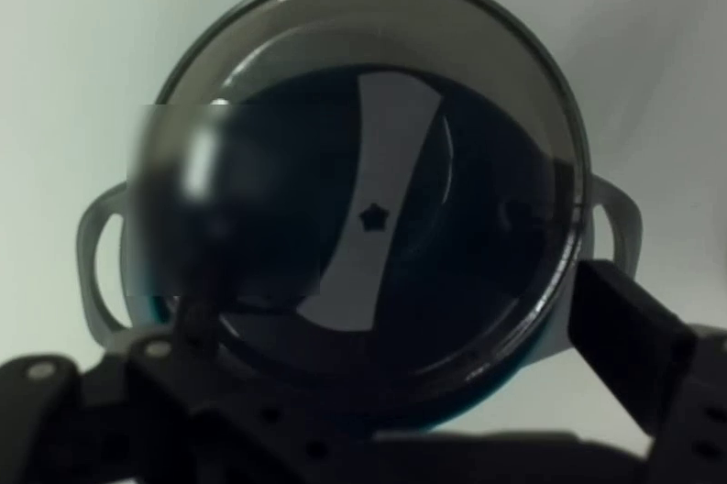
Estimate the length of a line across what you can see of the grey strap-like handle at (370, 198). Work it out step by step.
Physical size ≈ 6.4 cm
Endpoints: (336, 329), (403, 74)
Apparent size = sqrt((403 - 336)^2 + (329 - 74)^2) = 264 px
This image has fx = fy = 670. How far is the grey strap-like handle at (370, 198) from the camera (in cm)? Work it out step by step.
Distance from the camera = focal length * physical size / apparent size = 670 * 6.4 / 264 = 16.2 cm
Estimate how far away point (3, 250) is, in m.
0.265
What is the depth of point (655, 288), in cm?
27.3
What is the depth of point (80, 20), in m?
0.233
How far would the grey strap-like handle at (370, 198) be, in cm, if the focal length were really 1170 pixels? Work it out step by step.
Distance from the camera = focal length * physical size / apparent size = 1170 * 6.4 / 264 = 28.4 cm
